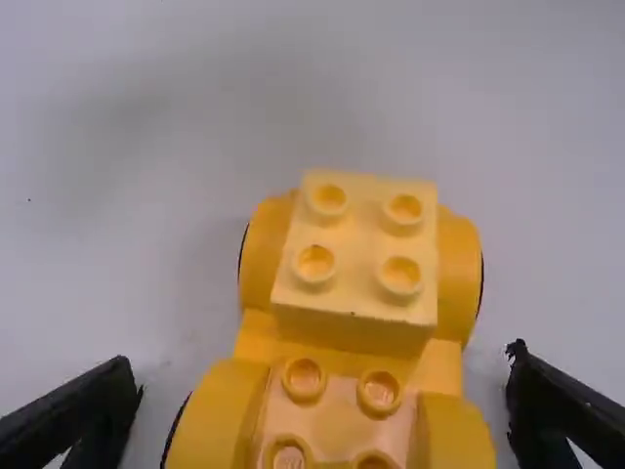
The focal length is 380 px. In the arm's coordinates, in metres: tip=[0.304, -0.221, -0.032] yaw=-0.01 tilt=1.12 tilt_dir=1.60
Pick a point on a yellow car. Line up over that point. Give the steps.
Yellow car: pixel (220, 414)
Going straight down, the gripper lands at: (322, 376)
Gap right in the image ≈ -0.018 m
Gap up in the image ≈ -0.013 m
Image right, in the arm's axes = (cos(yaw), sin(yaw)) = (cos(-0.01), sin(-0.01)) = (1.000, -0.010)
Image up, in the arm's axes = (-sin(yaw), cos(yaw)) = (0.010, 1.000)
Move = gap right × image right + gap up × image up = -0.018 × (1.000, -0.010) + (-0.013) × (0.010, 1.000) = (-0.018, -0.013) m
Goal = tip + move = (0.304, -0.221) + (-0.018, -0.013) = (0.286, -0.234) m
Distance to move = √((-0.018)² + (-0.013)²) = 0.022 m
Lined up before the move (within 0.02 m)? 0.022 ≥ 0.02, so no
